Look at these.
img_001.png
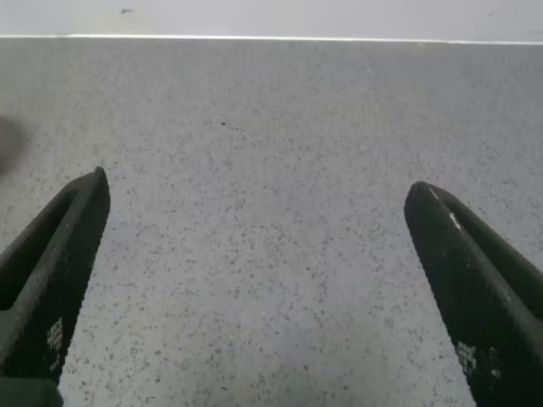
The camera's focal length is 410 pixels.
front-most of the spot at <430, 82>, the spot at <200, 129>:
The spot at <200, 129>
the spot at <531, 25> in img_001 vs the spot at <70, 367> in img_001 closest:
The spot at <70, 367> in img_001
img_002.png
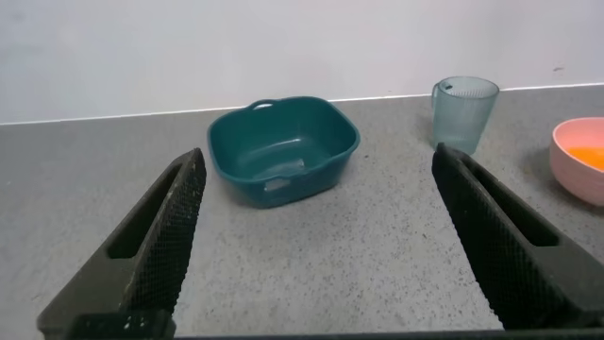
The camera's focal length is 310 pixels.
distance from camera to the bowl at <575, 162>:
35.8 cm
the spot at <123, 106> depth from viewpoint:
74.5 cm
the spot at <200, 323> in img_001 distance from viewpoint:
28.1 cm
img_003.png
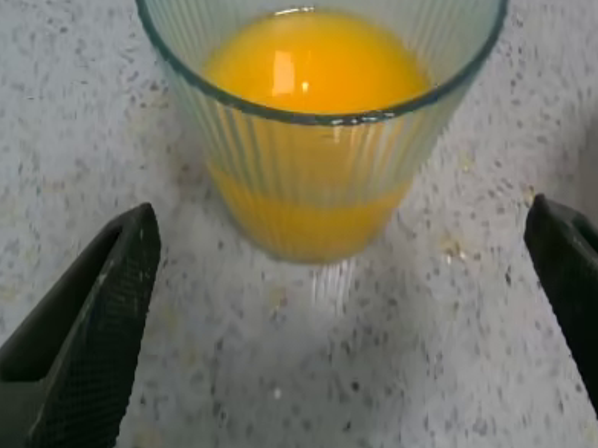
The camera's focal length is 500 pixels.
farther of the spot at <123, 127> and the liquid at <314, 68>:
The spot at <123, 127>
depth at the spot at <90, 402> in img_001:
23.5 cm
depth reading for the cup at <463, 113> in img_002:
44.6 cm
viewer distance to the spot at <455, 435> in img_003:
17.2 cm
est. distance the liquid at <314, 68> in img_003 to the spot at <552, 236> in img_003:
8.6 cm
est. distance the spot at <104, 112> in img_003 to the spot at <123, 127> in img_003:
1.2 cm
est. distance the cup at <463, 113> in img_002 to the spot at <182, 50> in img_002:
56.5 cm
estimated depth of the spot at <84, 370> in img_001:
24.9 cm
